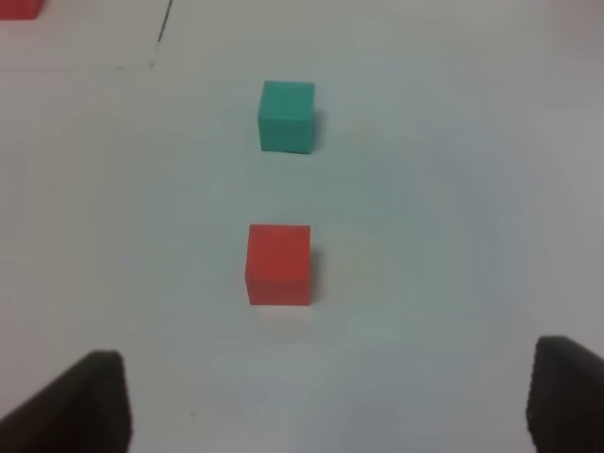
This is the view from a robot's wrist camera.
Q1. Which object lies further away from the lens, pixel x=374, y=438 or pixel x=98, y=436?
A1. pixel x=374, y=438

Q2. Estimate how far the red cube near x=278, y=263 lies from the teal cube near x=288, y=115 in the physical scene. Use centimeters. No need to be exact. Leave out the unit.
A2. 13

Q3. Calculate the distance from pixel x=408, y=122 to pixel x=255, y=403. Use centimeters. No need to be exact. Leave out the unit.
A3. 26

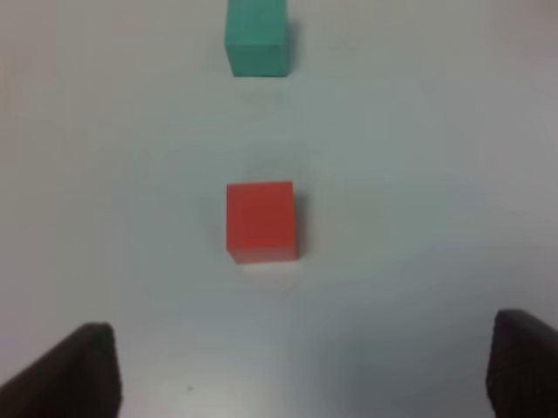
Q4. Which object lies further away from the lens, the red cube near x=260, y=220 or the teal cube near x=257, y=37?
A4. teal cube

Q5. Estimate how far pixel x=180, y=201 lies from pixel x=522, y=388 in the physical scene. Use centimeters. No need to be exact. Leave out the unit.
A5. 28

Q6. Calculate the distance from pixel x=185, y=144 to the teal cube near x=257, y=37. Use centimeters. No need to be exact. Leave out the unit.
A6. 9

